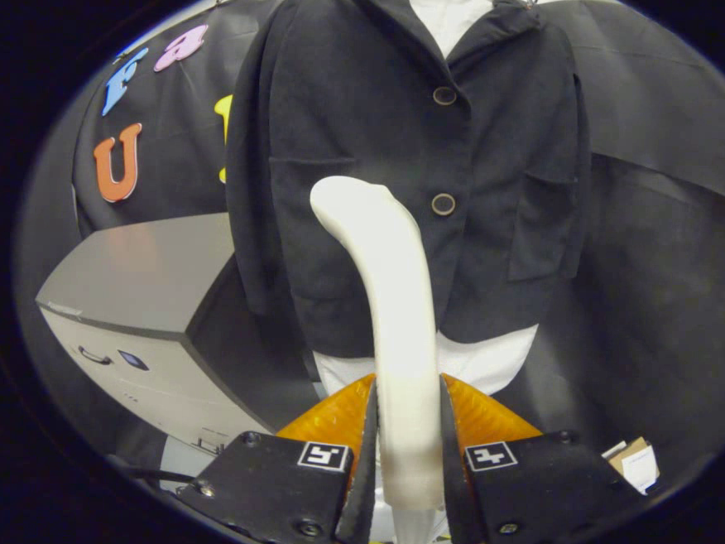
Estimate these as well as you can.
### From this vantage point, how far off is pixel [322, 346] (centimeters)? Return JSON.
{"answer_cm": 31.2}

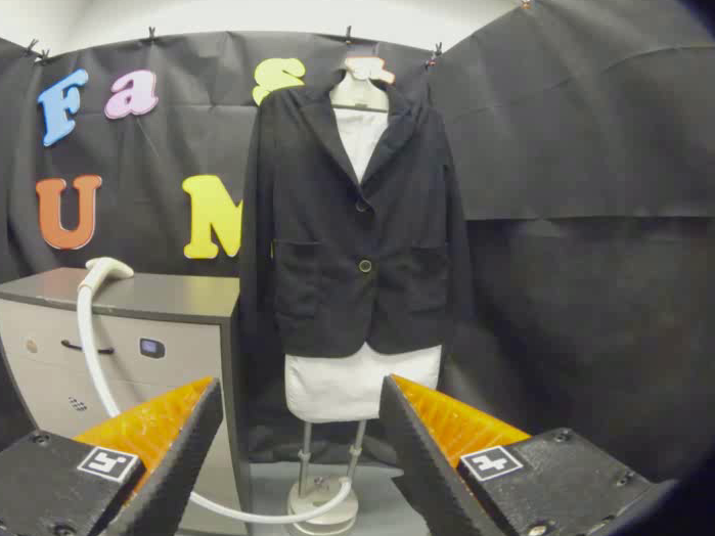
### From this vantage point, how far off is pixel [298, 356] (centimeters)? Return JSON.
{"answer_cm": 63.2}

